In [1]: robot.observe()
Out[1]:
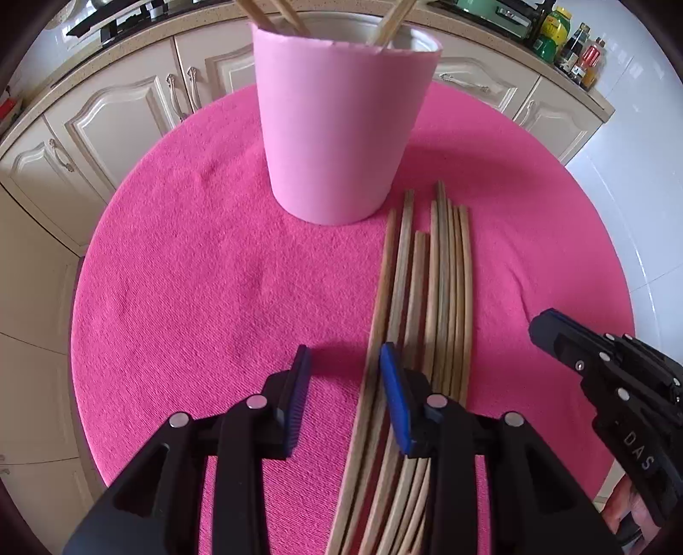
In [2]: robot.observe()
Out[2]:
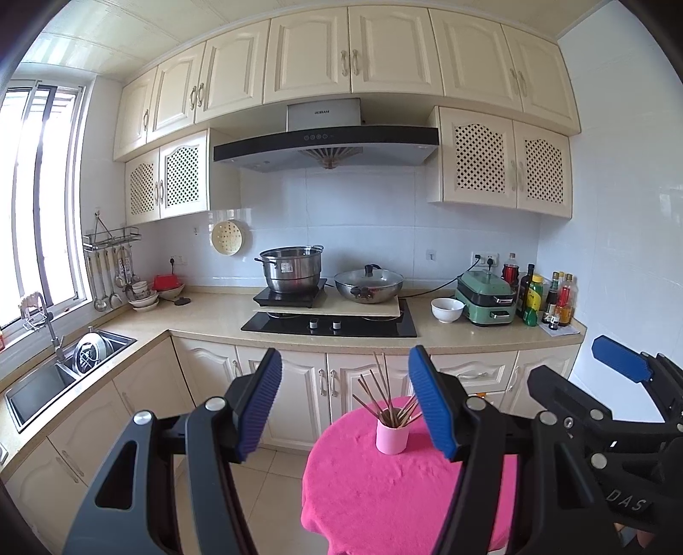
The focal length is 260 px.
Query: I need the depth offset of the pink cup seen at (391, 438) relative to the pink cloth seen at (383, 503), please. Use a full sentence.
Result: Taking the pink cloth seen at (383, 503) as the reference, the pink cup seen at (391, 438) is farther away by 4.8 in.
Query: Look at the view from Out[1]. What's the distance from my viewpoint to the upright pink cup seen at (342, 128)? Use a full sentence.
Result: The depth of the upright pink cup seen at (342, 128) is 3.5 in.
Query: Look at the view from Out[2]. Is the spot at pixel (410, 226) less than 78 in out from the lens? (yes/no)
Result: Yes.
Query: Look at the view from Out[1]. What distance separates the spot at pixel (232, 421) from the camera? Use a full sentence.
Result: The estimated depth of the spot at pixel (232, 421) from the camera is 2.7 in.
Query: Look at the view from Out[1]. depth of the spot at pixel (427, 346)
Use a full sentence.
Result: The distance from the camera to the spot at pixel (427, 346) is 5.2 in.
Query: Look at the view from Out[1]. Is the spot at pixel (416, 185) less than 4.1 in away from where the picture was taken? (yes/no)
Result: No.
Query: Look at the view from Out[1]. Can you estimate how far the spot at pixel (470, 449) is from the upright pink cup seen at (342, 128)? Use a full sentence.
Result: distance from the upright pink cup seen at (342, 128) to the spot at pixel (470, 449) is roughly 4.6 in
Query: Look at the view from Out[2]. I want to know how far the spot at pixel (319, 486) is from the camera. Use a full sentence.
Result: The distance between the camera and the spot at pixel (319, 486) comes out to 18.6 in.
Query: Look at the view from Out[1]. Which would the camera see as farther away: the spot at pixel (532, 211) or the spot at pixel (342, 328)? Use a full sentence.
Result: Between the spot at pixel (532, 211) and the spot at pixel (342, 328), the one lying at greater depth is the spot at pixel (532, 211).
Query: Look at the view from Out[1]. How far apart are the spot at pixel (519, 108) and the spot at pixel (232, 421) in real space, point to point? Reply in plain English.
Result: Straight-line distance, the spot at pixel (519, 108) to the spot at pixel (232, 421): 32.2 in.
